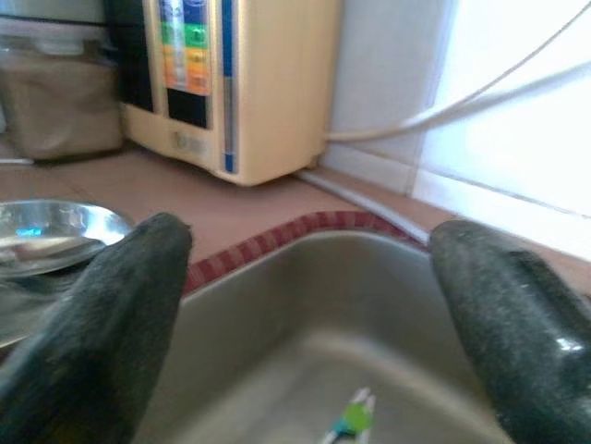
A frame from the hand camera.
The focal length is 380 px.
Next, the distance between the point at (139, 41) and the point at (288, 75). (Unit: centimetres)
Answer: The direct distance between the point at (139, 41) and the point at (288, 75) works out to 17.1 cm.
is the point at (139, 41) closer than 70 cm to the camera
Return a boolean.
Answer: true
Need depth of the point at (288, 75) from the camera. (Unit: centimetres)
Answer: Looking through the camera, the point at (288, 75) is about 35.2 cm away.
